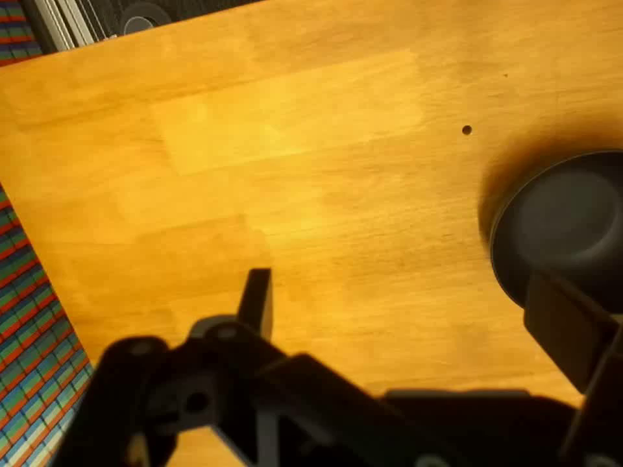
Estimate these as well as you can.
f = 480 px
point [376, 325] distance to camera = 573 millimetres.
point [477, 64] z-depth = 434 millimetres.
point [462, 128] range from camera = 459 millimetres.
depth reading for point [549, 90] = 435 millimetres.
